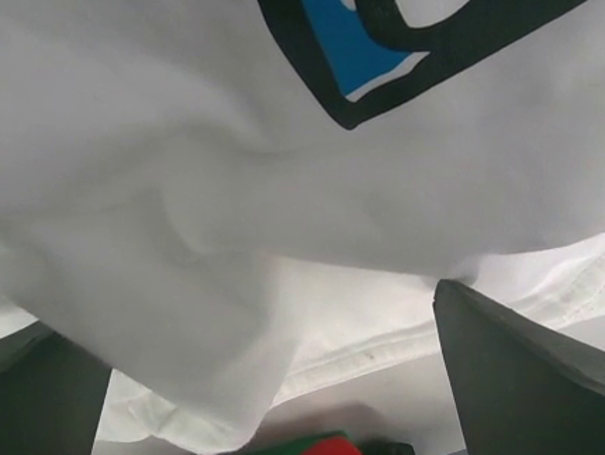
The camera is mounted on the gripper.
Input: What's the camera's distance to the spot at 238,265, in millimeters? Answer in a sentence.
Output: The spot at 238,265 appears at a camera distance of 136 mm.
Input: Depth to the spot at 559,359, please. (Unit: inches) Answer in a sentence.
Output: The distance between the lens and the spot at 559,359 is 3.6 in.
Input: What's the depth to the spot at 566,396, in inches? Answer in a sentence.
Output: The camera is separated from the spot at 566,396 by 3.3 in.
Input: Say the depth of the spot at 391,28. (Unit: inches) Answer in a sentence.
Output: The z-distance from the camera to the spot at 391,28 is 3.9 in.
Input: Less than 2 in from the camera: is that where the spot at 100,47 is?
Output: No.
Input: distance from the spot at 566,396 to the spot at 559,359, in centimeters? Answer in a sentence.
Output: The direct distance between the spot at 566,396 and the spot at 559,359 works out to 0.9 cm.
